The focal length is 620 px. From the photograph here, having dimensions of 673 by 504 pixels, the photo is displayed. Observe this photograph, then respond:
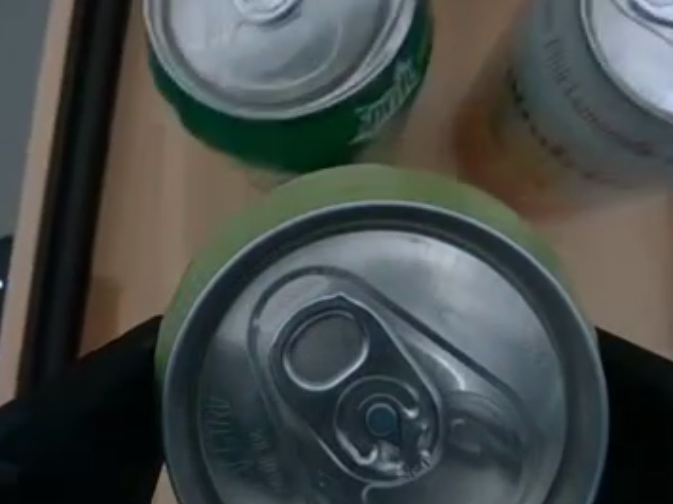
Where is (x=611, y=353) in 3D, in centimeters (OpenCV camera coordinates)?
(4.0, 1.5, 9.2)

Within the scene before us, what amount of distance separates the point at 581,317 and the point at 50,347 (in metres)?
0.23

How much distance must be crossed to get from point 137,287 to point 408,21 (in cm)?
18.9

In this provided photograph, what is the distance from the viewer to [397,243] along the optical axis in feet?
0.27

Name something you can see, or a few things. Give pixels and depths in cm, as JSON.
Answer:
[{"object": "dark green can", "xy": [287, 10], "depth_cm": 11.4}]

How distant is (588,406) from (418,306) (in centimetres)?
2.7

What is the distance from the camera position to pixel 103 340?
10.28 inches

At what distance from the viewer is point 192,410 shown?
0.08m

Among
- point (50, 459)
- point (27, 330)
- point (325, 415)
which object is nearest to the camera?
point (50, 459)

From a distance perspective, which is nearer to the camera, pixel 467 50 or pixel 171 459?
pixel 171 459

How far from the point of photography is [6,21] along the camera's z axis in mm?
1131

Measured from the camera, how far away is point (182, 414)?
0.271 feet

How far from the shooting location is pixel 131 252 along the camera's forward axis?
26.7cm

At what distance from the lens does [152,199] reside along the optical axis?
0.27 metres

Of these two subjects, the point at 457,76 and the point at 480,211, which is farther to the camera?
the point at 457,76

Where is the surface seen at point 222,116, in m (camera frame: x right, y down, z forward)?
(-0.023, -0.027, 0.123)

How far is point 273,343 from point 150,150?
21.2 centimetres

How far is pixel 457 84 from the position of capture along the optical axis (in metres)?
0.23
